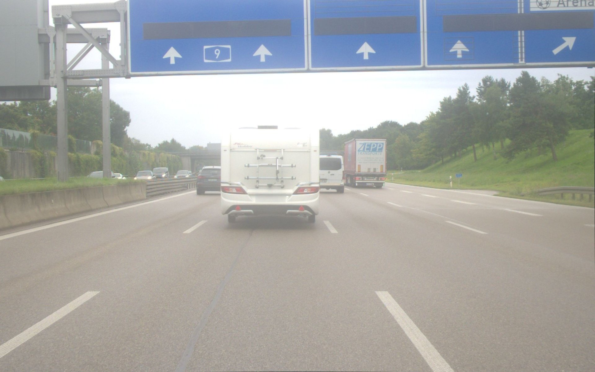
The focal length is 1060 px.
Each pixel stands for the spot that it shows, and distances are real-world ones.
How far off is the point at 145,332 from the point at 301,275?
5314 millimetres

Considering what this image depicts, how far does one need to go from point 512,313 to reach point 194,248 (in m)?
9.55

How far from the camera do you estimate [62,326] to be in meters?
10.3

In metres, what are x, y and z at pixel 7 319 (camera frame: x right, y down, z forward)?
(-2.90, 1.37, 10.66)

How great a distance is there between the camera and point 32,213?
27.5m

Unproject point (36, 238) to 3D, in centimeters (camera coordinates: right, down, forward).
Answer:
(-543, 117, 2227)

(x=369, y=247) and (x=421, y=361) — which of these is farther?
(x=369, y=247)

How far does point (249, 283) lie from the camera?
13935 mm

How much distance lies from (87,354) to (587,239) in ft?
54.3

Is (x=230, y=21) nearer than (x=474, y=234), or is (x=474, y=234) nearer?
(x=474, y=234)

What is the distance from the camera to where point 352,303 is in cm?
1208

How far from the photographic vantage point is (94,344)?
9.14 meters

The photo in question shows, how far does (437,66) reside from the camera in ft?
134

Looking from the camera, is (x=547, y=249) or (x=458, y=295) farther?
(x=547, y=249)

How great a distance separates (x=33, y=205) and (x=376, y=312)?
1812 centimetres

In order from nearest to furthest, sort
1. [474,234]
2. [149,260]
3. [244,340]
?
[244,340] → [149,260] → [474,234]

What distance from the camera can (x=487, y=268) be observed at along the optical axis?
16304mm

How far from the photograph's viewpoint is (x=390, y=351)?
29.3 ft

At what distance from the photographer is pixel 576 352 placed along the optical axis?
8.88m

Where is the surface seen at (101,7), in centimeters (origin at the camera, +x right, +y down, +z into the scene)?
(-759, -681, 4162)

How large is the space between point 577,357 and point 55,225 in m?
20.2

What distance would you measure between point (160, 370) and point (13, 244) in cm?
1330

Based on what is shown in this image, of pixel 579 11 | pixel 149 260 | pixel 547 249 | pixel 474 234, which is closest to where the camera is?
pixel 149 260
